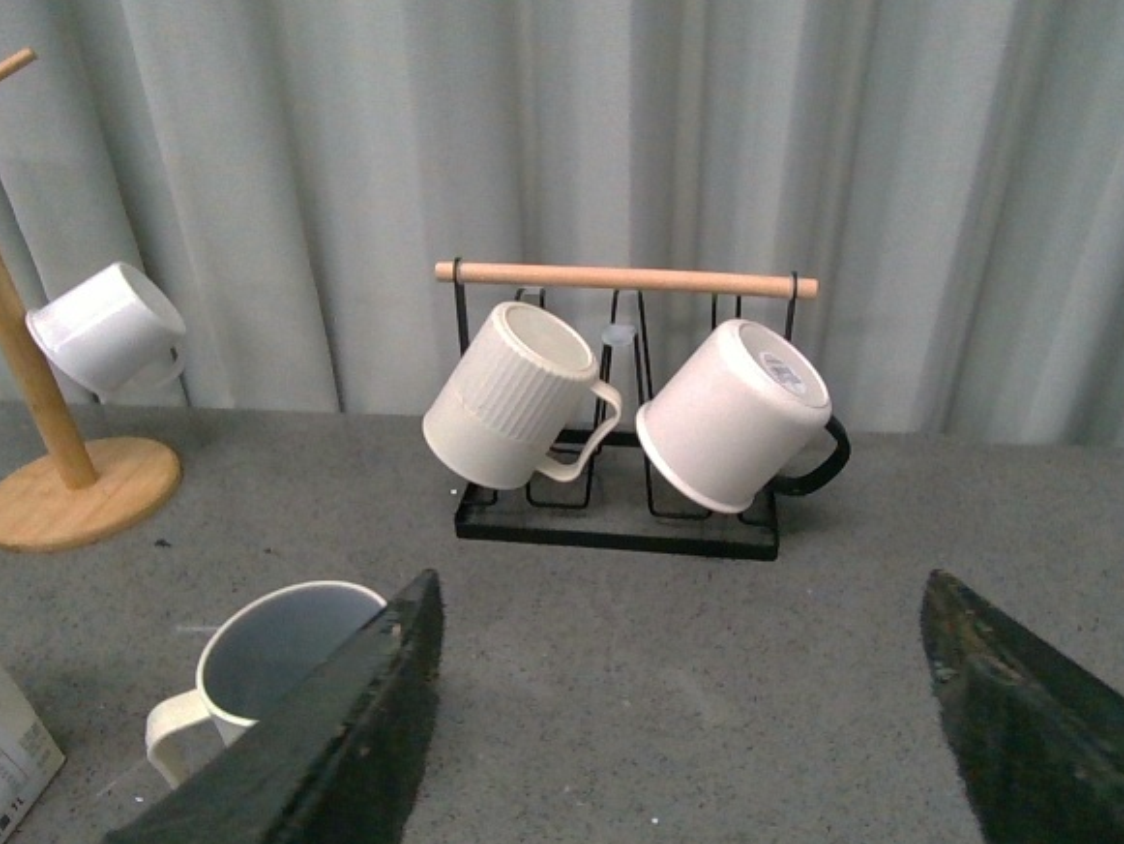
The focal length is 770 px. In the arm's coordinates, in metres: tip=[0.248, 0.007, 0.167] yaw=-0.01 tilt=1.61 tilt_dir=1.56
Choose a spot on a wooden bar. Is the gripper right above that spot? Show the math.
Wooden bar: at (623, 277)
Spot straight below the gripper: below the picture
Offset right in the picture ~ 0.002 m
Offset up in the picture ~ 0.411 m
Picture right, in the arm's axes = (cos(yaw), sin(yaw)) = (cos(-0.01), sin(-0.01)) = (1.000, -0.010)
Picture up, in the arm's axes = (-sin(yaw), cos(yaw)) = (0.010, 1.000)
Move = offset right * picture right + offset up * picture up = 0.002 * (1.000, -0.010) + 0.411 * (0.010, 1.000) = (0.006, 0.411) m
New position = tip + move = (0.248, 0.007) + (0.006, 0.411) = (0.254, 0.418) m
Length of the move = sqrt(0.006**2 + 0.411**2) = 0.411 m
Lined up (within 0.02 m)? 0.411 >= 0.02, so no
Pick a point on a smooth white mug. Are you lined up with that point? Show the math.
Smooth white mug: at (730, 417)
Spot straight below the gripper: below the picture
Offset right in the picture ~ 0.060 m
Offset up in the picture ~ 0.311 m
Picture right, in the arm's axes = (cos(yaw), sin(yaw)) = (cos(-0.01), sin(-0.01)) = (1.000, -0.010)
Picture up, in the arm's axes = (-sin(yaw), cos(yaw)) = (0.010, 1.000)
Move = offset right * picture right + offset up * picture up = 0.060 * (1.000, -0.010) + 0.311 * (0.010, 1.000) = (0.063, 0.310) m
New position = tip + move = (0.248, 0.007) + (0.063, 0.310) = (0.311, 0.317) m
Length of the move = sqrt(0.063**2 + 0.310**2) = 0.316 m
Lined up (within 0.02 m)? 0.316 >= 0.02, so no
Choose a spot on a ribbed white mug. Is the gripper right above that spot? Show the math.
Ribbed white mug: at (511, 395)
Spot straight below the gripper: below the picture
Offset right in the picture ~ -0.067 m
Offset up in the picture ~ 0.332 m
Picture right, in the arm's axes = (cos(yaw), sin(yaw)) = (cos(-0.01), sin(-0.01)) = (1.000, -0.010)
Picture up, in the arm's axes = (-sin(yaw), cos(yaw)) = (0.010, 1.000)
Move = offset right * picture right + offset up * picture up = -0.067 * (1.000, -0.010) + 0.332 * (0.010, 1.000) = (-0.064, 0.333) m
New position = tip + move = (0.248, 0.007) + (-0.064, 0.333) = (0.184, 0.340) m
Length of the move = sqrt((-0.064)**2 + 0.333**2) = 0.339 m
Lined up (within 0.02 m)? 0.339 >= 0.02, so no
